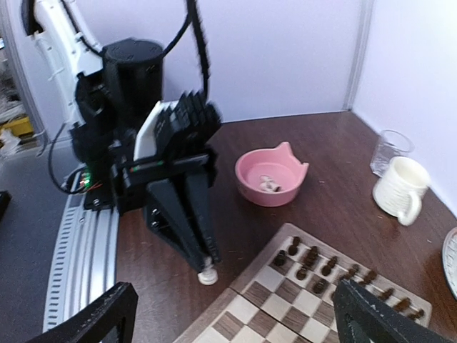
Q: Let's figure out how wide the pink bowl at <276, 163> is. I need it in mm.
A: roughly 135 mm
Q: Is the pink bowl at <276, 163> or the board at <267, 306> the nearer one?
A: the board
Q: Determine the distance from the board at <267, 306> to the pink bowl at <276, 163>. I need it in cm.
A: roughly 30.4 cm
